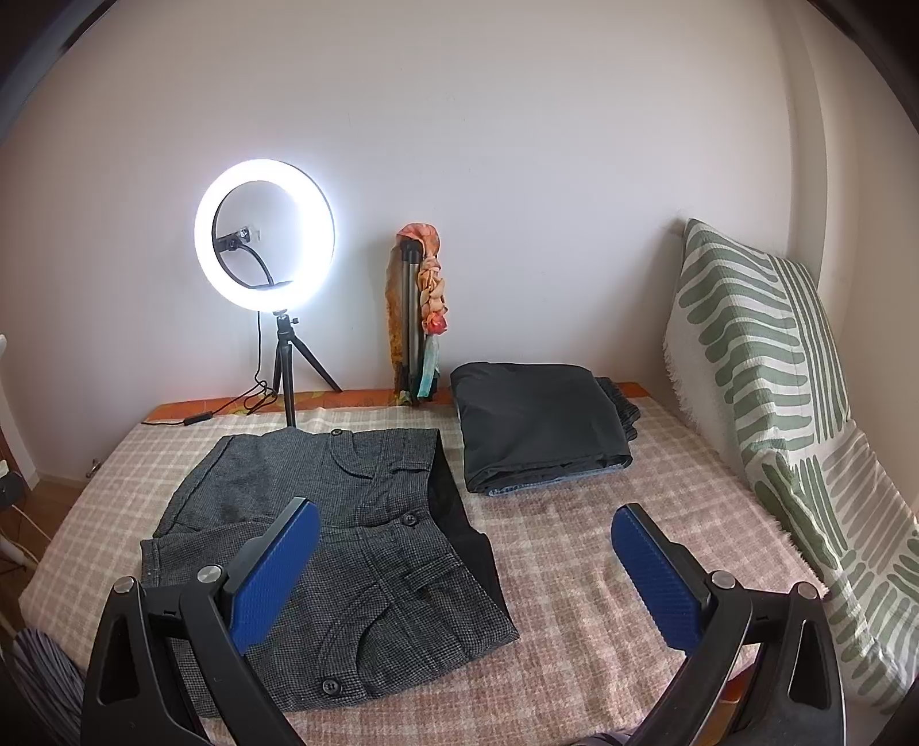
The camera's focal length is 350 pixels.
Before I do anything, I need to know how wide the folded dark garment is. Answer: Around 0.229 m, I'd say.
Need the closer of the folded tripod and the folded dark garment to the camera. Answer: The folded dark garment is nearer the lens.
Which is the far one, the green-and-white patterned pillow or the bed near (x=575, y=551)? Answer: The green-and-white patterned pillow is further.
